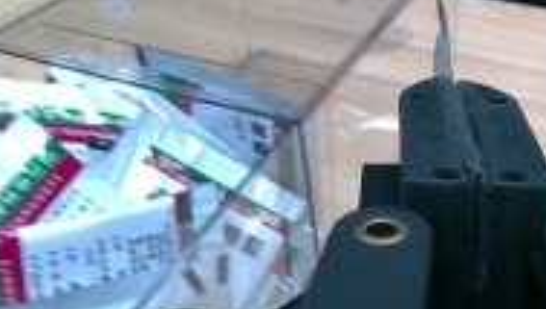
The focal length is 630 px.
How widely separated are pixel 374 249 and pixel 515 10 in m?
0.469

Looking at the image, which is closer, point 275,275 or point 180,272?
point 180,272

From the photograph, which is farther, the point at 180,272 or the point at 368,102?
the point at 368,102

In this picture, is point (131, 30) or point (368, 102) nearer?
point (368, 102)

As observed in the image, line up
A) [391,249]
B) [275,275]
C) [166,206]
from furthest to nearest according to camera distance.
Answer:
[275,275], [166,206], [391,249]

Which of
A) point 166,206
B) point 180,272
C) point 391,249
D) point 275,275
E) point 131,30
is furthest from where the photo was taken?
point 131,30

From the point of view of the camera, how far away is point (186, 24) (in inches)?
15.31

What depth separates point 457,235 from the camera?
0.078m

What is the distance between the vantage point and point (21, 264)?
193 mm

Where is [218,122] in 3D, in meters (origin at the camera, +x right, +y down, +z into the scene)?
(-0.021, -0.013, 0.264)

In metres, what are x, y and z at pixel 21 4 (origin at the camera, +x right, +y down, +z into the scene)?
(-0.208, -0.129, 0.578)

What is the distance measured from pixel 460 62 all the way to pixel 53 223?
0.313 meters

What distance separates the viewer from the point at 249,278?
232 mm

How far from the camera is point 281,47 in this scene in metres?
0.438

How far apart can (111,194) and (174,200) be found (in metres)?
0.020

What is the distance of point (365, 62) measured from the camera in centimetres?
24.7

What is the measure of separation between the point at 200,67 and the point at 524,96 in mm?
230

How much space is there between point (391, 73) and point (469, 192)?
20.7 centimetres

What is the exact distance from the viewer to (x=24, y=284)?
0.635 feet

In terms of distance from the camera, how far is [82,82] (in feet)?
0.845

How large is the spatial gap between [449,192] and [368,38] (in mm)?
177

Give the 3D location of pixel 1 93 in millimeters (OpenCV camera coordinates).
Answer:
(-94, -22, 245)

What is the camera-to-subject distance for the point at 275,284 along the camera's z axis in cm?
24.6
